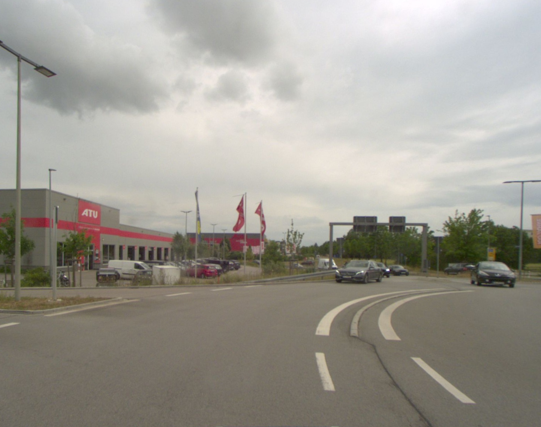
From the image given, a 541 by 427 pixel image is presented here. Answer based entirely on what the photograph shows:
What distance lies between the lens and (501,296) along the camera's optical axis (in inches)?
658

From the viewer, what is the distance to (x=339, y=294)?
15633mm

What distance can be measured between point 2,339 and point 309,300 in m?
9.91

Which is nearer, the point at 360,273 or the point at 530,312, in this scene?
the point at 530,312

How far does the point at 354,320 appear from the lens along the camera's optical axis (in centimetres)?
901

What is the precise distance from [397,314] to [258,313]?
4038 mm

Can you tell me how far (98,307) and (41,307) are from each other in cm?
161

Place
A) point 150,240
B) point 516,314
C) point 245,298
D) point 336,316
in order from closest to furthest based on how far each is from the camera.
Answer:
point 336,316, point 516,314, point 245,298, point 150,240

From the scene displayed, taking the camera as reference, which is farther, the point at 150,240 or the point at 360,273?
the point at 150,240

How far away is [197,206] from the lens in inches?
1008

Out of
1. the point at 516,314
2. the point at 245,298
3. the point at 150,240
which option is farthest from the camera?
the point at 150,240

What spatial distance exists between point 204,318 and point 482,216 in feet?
206

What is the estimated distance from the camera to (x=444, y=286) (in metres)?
22.3

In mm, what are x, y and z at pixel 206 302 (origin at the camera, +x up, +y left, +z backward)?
(-3126, 2323, -11551)

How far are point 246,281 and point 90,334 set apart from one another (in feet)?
53.6

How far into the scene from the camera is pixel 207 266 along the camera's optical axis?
37881mm

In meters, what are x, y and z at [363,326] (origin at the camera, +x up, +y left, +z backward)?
(-2.70, -2.15, -8.27)

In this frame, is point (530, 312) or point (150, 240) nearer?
point (530, 312)

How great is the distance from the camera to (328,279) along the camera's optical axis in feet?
82.9

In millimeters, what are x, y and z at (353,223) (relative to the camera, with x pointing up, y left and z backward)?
(-1523, -10324, -47005)

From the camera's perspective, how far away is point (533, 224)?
46.5m

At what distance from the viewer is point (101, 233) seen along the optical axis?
44.2 m

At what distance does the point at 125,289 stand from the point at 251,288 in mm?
6504
